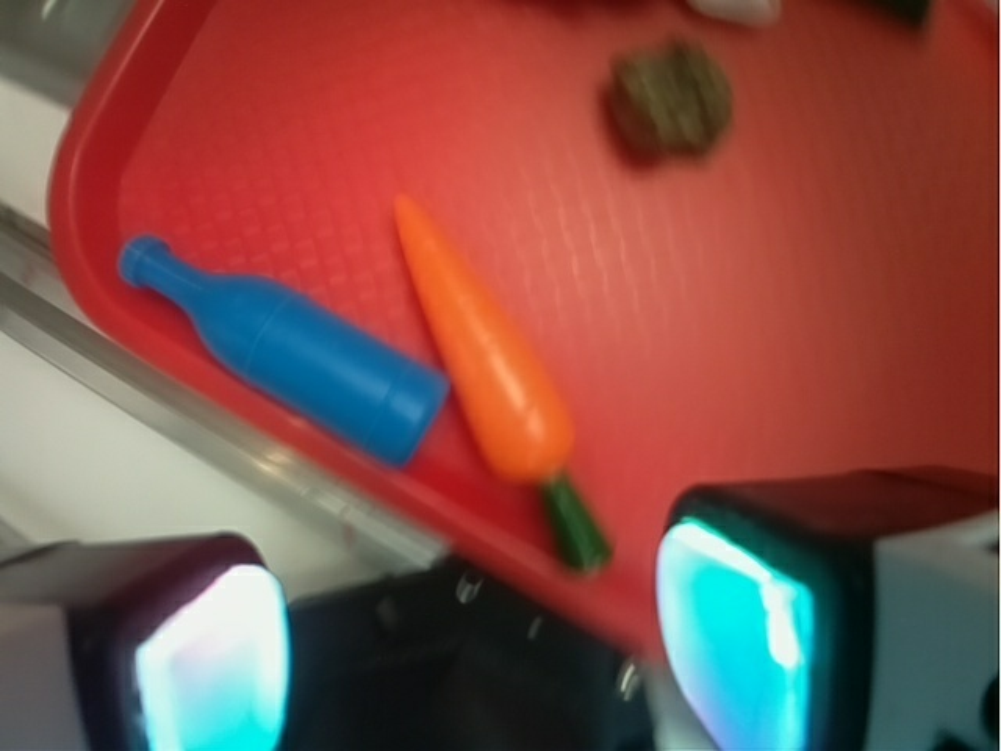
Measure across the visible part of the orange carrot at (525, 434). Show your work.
Physical size ≈ 12.6 cm
Edge pixels: (398, 197), (596, 565)
Size in the image = √((596 - 398)² + (565 - 197)²) = 418 px
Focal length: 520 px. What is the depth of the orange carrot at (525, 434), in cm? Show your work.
Distance from the camera = focal length · physical size / size in the image = 520 · 12.6 / 418 = 15.7 cm
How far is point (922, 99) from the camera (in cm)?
16.9
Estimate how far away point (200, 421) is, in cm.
16.7
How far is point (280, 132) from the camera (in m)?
0.170
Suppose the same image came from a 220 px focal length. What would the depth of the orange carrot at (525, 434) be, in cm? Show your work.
Distance from the camera = focal length · physical size / size in the image = 220 · 12.6 / 418 = 6.6 cm
